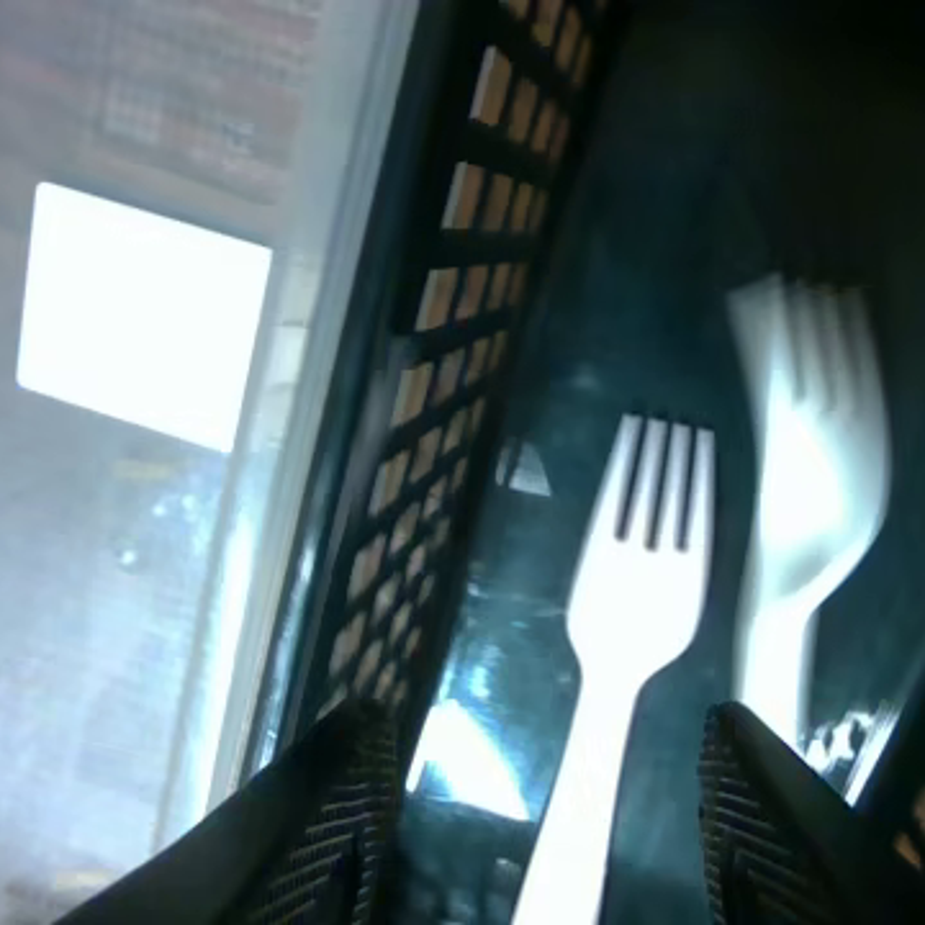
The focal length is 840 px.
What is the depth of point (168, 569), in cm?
19.6
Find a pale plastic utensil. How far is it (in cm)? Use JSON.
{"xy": [797, 325], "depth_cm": 15.8}
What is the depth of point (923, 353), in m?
0.16
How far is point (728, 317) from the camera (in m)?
0.16
